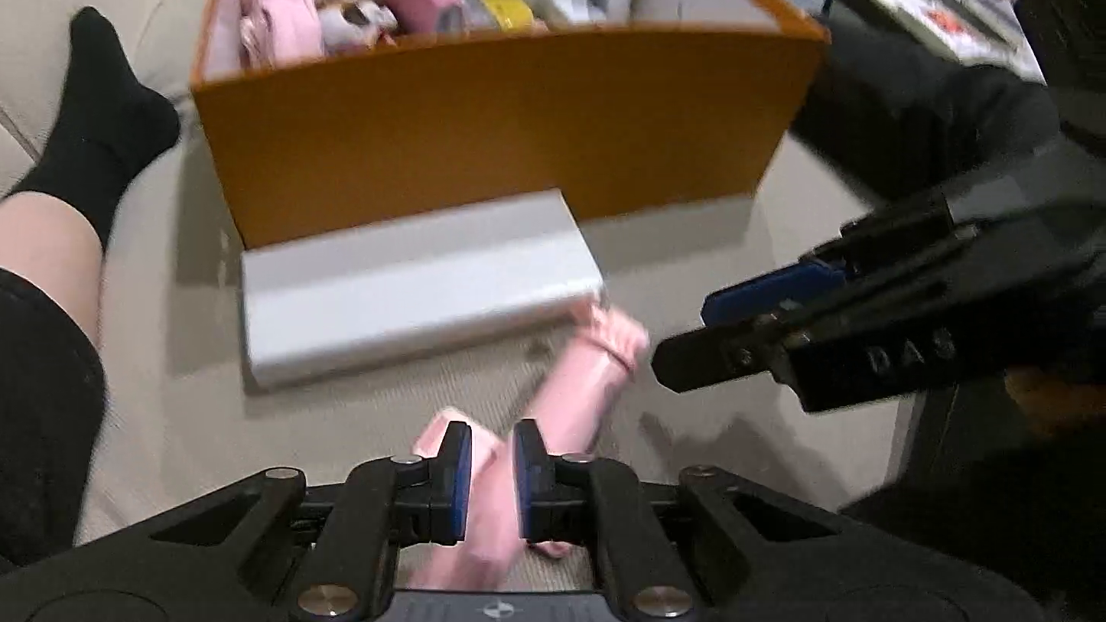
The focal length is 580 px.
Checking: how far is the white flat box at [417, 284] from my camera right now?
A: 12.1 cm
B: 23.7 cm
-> B
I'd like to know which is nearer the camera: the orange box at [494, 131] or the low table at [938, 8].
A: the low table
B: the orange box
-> B
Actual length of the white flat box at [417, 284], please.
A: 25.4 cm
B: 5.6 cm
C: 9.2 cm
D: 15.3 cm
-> D
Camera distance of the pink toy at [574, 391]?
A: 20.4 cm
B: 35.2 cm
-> A
